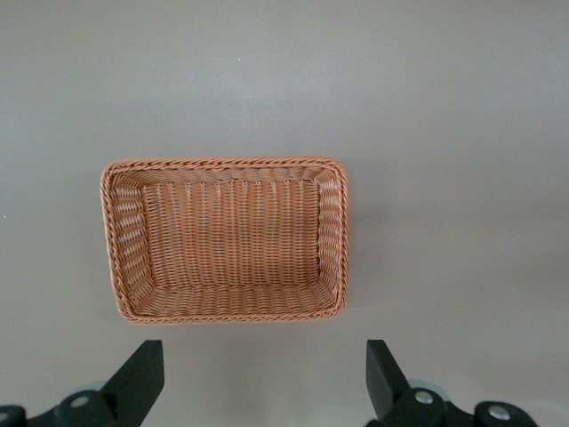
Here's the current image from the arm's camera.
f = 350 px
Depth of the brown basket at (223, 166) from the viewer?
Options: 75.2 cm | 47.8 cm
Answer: 47.8 cm
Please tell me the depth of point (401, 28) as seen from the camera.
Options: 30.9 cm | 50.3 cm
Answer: 50.3 cm
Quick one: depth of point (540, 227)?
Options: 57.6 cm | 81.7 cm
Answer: 57.6 cm
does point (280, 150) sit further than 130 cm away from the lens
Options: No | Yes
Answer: No
